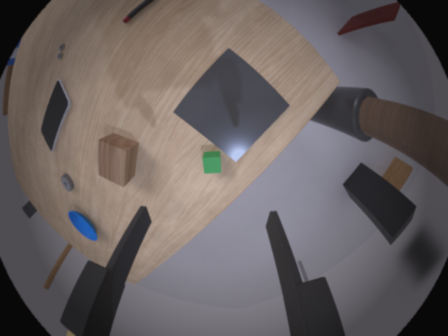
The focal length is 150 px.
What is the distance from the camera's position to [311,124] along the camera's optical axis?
3.463 feet

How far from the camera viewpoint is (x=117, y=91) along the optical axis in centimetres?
14.8

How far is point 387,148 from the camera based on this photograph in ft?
3.74

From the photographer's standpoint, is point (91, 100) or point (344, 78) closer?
point (91, 100)

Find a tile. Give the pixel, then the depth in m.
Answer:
[232,105], 0.164 m

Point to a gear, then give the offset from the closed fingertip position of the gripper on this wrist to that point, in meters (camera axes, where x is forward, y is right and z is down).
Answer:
[67, 181], offset (0.096, -0.322, -0.007)

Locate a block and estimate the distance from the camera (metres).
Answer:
[211, 162], 0.176 metres

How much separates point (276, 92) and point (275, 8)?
127.4cm

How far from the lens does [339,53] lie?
0.75m

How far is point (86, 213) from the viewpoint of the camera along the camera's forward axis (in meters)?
0.25

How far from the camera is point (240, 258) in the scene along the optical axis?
1.84 meters

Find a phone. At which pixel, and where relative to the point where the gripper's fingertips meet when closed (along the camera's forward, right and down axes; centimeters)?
(63, 114), offset (4.3, -26.7, -12.7)

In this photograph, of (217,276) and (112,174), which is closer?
(112,174)

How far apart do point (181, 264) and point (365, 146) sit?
2.98 metres

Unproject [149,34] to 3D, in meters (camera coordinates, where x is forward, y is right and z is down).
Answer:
(0.118, -0.094, -0.167)

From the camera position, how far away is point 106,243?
0.30 metres

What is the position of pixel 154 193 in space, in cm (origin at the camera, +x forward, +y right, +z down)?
(21.9, -11.0, 4.1)

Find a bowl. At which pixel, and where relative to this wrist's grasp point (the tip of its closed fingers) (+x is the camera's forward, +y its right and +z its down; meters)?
(83,224), offset (0.168, -0.385, 0.126)

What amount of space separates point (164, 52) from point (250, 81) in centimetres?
11.1

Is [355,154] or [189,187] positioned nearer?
[189,187]

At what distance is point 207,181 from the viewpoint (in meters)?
0.21

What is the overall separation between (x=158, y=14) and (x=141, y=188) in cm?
25.9
